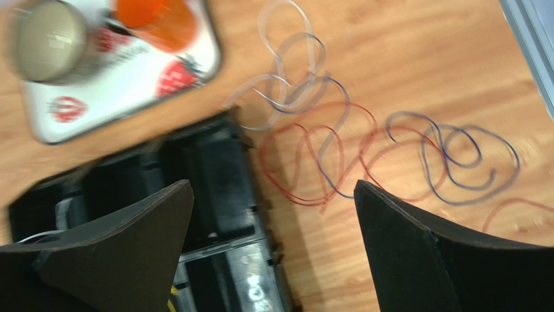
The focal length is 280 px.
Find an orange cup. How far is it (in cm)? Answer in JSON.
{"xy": [158, 20], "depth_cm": 35.5}
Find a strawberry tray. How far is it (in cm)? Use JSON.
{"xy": [143, 75], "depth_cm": 44.9}
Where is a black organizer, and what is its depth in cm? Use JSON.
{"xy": [230, 275], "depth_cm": 40.3}
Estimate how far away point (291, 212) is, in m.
0.395
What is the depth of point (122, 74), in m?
0.456
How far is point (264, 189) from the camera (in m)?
0.404
